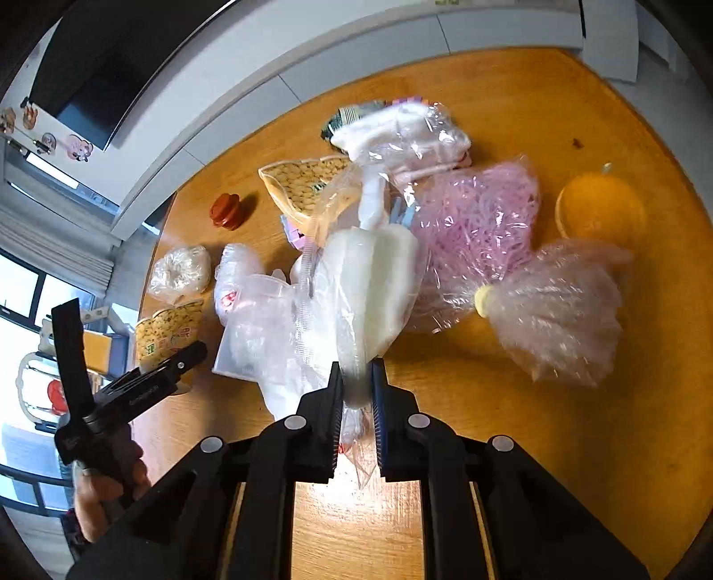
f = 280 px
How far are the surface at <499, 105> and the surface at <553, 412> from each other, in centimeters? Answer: ~25.4 cm
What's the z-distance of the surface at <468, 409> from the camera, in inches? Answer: It's roughly 5.2 in from the lens.
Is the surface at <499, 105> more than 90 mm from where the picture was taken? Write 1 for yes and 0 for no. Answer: 1
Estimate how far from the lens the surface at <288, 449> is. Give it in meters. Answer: Depth: 0.065 m.
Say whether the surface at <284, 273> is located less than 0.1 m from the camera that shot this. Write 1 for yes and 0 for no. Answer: 0
